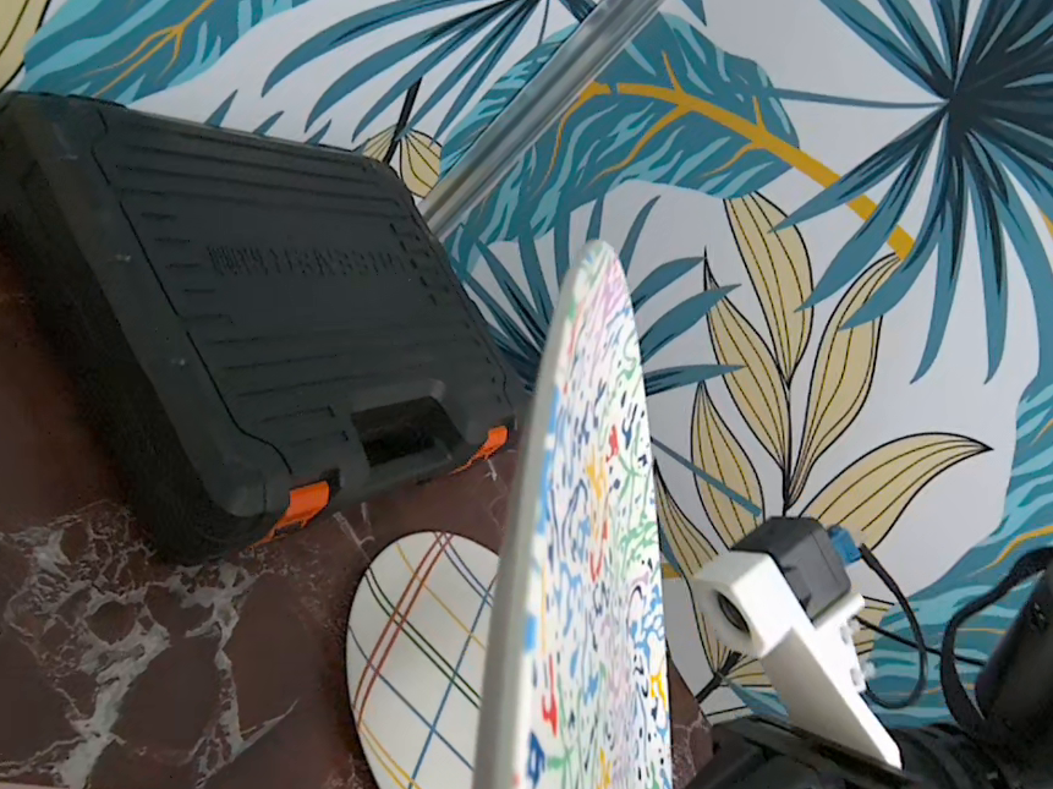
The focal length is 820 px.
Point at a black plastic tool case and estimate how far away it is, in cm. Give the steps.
Position in the image: (252, 305)
Endpoints: (155, 116), (354, 501)
Span in the image = √((354 - 155)² + (501 - 116)²) = 433 px
Physical span ≈ 27.3 cm
Distance from the camera = focal length · physical span / span in the image = 820 · 27.3 / 433 = 51.7 cm
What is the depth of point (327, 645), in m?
0.531
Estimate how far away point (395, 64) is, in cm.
69.0
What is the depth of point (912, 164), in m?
0.693
